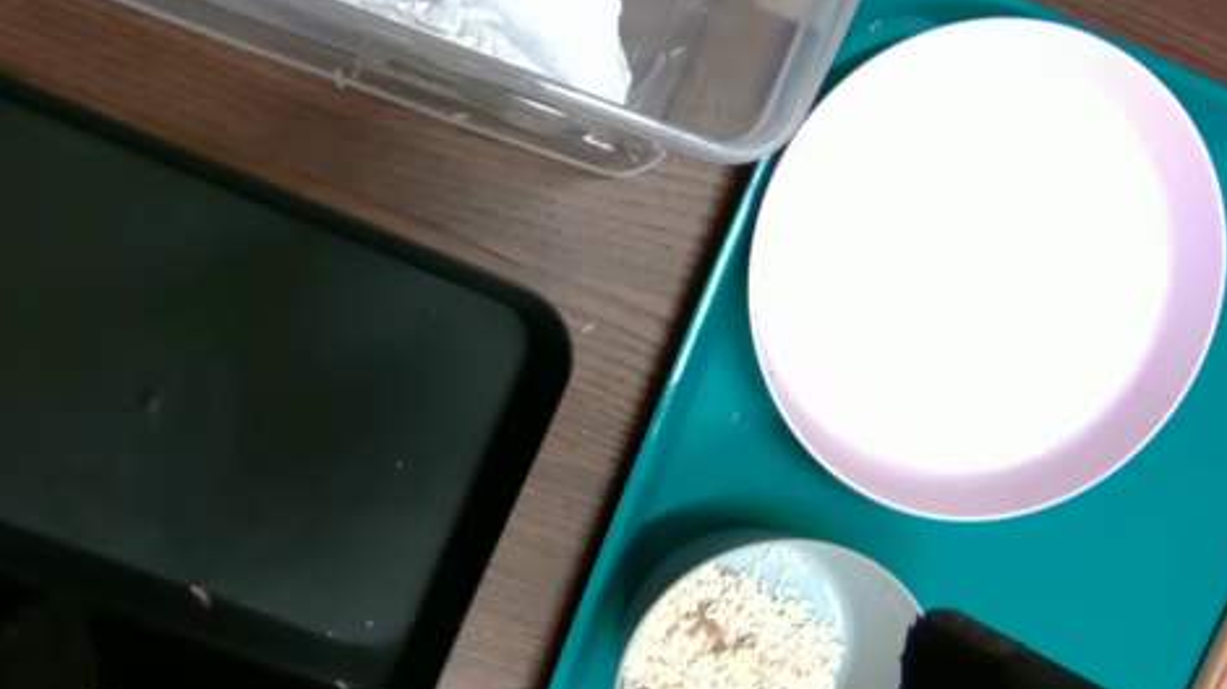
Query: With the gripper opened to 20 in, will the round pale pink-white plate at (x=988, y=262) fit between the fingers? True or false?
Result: true
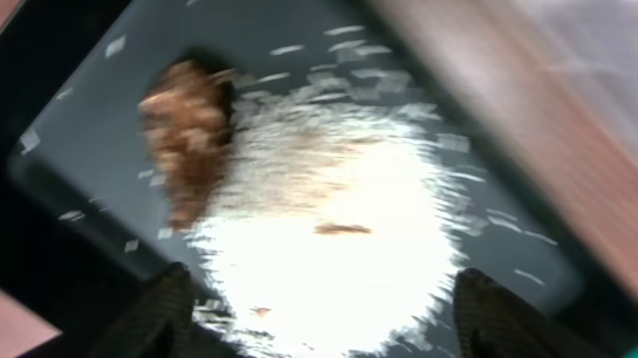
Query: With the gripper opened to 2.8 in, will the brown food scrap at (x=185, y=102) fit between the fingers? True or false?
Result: true
